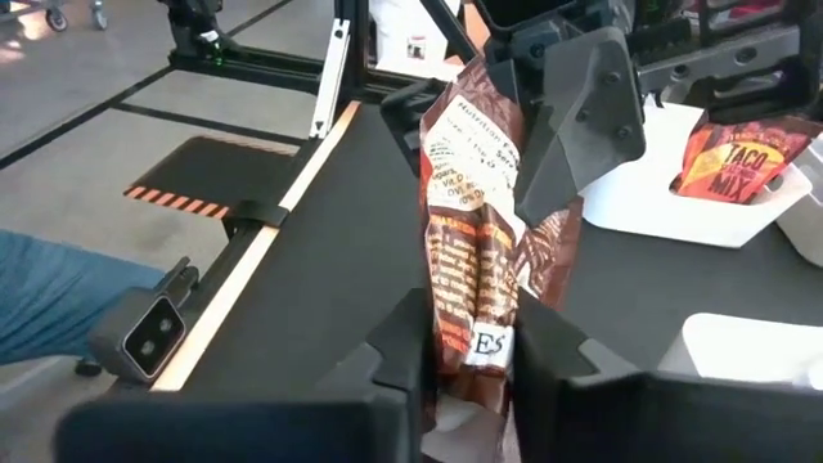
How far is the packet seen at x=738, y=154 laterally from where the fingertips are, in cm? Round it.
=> 31 right
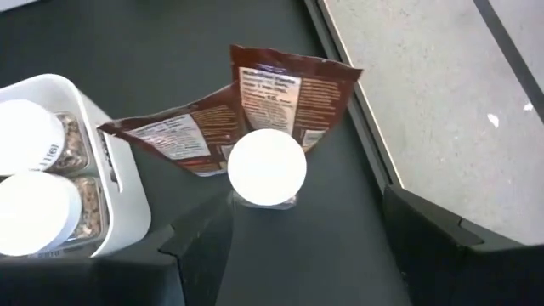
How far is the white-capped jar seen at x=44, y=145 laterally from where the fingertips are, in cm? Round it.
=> 14 left
